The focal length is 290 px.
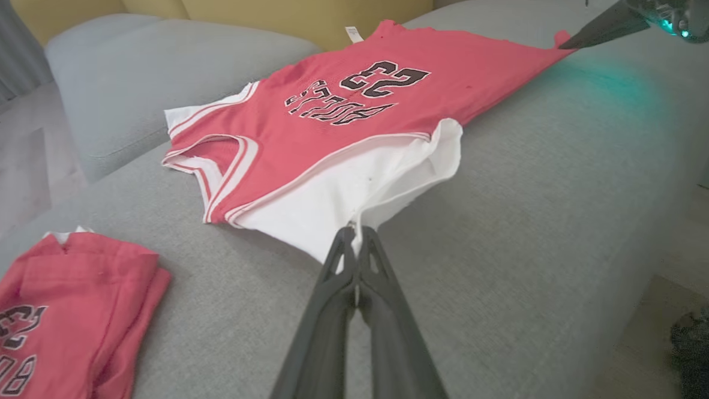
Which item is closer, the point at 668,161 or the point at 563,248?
the point at 563,248

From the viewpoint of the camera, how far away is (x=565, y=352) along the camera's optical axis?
16.7 centimetres

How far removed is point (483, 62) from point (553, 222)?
0.715ft

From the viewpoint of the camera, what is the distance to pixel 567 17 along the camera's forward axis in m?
0.451

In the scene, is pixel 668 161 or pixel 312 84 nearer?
pixel 668 161

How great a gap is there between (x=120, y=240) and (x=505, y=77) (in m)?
0.393

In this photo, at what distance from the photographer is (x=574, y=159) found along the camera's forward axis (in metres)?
0.249

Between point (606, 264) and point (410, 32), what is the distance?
0.410m

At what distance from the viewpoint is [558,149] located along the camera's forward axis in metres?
0.256

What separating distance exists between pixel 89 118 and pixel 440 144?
2.406 ft

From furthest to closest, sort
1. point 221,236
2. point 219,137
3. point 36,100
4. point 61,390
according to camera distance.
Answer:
point 36,100 → point 219,137 → point 221,236 → point 61,390

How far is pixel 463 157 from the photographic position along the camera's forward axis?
25.6 cm

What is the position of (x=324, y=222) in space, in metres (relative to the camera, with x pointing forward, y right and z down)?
(0.151, -0.015, 0.012)

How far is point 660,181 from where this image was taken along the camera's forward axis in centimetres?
24.1

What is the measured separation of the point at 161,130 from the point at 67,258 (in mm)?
400

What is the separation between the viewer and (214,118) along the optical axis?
0.358m

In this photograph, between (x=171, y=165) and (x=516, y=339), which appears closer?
(x=516, y=339)

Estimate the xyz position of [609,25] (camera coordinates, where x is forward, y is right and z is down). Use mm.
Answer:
(299, 268, -184)

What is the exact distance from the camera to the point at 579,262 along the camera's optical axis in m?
0.198

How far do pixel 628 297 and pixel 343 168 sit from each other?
0.697 ft

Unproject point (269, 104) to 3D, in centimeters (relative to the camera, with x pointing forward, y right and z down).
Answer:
(36.4, -10.4, -11.7)

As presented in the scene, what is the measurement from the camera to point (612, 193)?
0.757 ft

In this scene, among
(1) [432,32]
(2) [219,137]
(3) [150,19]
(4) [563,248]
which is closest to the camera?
(4) [563,248]
